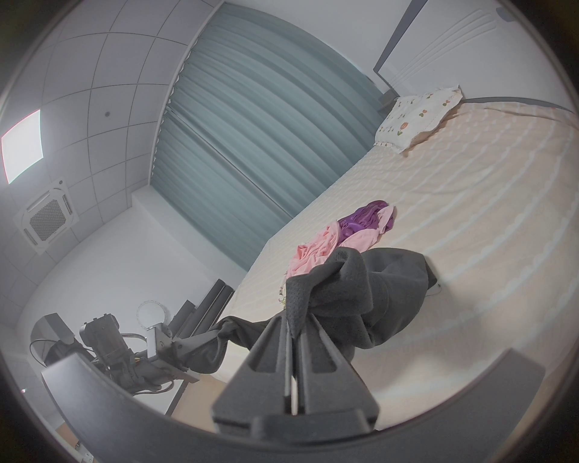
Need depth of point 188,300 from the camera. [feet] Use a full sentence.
Looking through the camera, point 188,300 is about 7.6 ft away.
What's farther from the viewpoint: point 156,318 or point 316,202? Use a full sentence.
When point 156,318 and point 316,202 are compared by camera distance, the farther is point 156,318.
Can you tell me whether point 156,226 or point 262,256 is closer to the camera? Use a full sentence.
Between point 262,256 and point 156,226, the nearer to the camera turns out to be point 262,256.
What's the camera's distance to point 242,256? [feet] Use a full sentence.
From where the picture was taken, point 242,256 is about 9.2 ft away.
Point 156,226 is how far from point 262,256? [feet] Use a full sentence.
Between point 262,256 and point 156,226, the distance is 7.8 ft.
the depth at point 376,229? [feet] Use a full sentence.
The z-distance from the camera to point 376,229 is 1.3 ft.
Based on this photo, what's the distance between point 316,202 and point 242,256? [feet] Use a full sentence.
The vector from point 316,202 to point 242,256 has a length of 6.4 ft.
